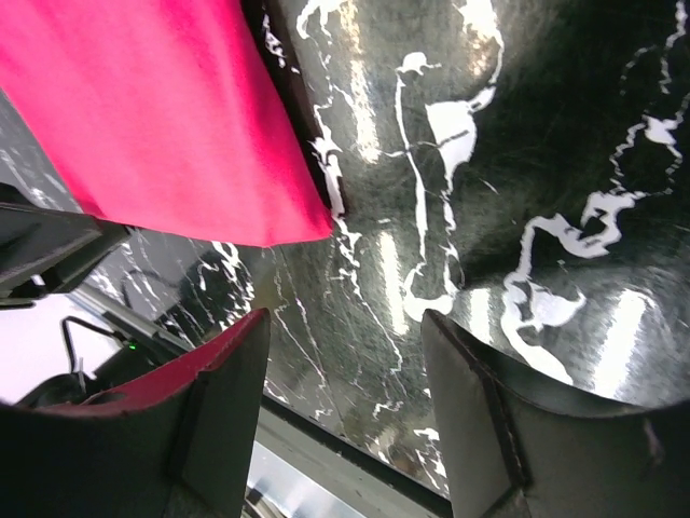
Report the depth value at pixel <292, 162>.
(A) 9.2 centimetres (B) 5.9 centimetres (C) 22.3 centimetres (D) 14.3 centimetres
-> D
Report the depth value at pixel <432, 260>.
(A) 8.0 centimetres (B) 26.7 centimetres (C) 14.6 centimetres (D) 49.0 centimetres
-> C
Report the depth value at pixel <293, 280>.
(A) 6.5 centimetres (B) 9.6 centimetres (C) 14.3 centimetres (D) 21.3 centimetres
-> D
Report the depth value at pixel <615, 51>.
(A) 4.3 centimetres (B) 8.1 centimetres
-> B
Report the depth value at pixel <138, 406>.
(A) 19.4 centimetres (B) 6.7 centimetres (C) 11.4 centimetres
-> B
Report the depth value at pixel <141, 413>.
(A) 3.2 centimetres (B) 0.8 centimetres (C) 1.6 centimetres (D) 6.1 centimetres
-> D
